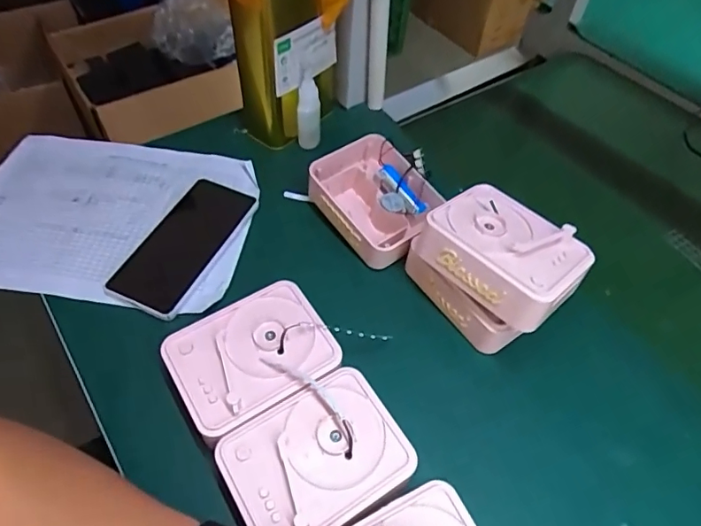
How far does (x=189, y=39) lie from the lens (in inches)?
52.02

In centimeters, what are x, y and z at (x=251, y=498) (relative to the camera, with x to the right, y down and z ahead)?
(-6.9, 16.4, 35.1)

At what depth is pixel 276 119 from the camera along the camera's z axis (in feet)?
2.03

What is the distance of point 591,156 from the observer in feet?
3.23

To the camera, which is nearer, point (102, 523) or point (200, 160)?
point (102, 523)

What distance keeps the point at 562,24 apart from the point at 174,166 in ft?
2.27

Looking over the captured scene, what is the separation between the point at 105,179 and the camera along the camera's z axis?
550 millimetres

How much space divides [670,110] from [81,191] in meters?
0.95

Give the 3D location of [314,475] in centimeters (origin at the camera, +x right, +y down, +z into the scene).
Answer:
(-2.5, 15.1, 35.8)

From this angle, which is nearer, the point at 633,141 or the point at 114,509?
the point at 114,509

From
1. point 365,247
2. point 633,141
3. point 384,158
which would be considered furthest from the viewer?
point 633,141

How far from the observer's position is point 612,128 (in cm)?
93.9

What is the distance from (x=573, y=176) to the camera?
101.9 cm

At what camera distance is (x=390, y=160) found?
560 millimetres

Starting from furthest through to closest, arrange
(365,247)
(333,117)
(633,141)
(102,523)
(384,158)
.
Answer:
(633,141), (333,117), (384,158), (365,247), (102,523)

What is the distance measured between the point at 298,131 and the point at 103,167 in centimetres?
22.1

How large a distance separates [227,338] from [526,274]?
0.25m

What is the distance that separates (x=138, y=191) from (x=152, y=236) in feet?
0.22

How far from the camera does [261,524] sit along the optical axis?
1.123 ft

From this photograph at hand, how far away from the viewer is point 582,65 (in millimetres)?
869

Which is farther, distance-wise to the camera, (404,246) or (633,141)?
(633,141)

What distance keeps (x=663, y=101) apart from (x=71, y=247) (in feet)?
3.14

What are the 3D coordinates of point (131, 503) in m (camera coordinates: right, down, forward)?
(-0.140, 0.154, 0.323)
